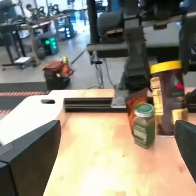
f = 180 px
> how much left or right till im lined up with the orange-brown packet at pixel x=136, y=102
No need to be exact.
Right 0.08 meters.
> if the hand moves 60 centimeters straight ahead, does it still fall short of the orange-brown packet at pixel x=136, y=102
No.
